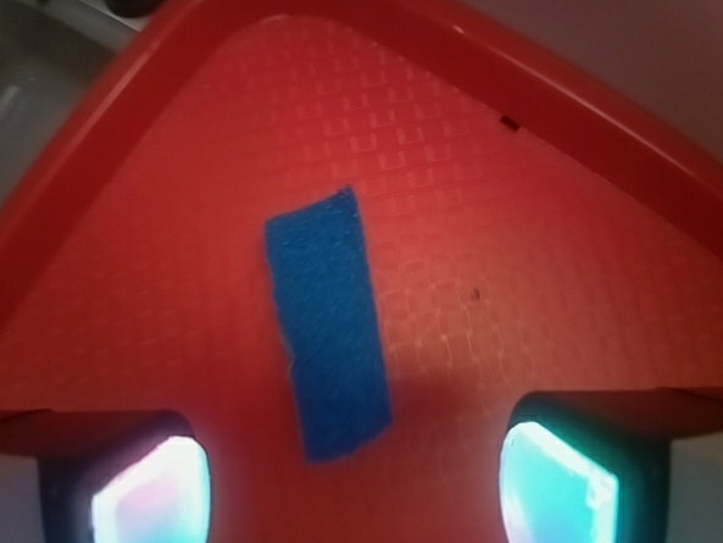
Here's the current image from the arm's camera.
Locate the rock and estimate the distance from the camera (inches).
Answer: I can't see the rock here.
Give the pixel coordinates of the red tray.
Answer: column 118, row 205
Who's closer to the camera, the spot at column 409, row 214 or the spot at column 22, row 79? Answer in a sentence.
Answer: From the camera's viewpoint, the closer of the spot at column 409, row 214 and the spot at column 22, row 79 is the spot at column 409, row 214.
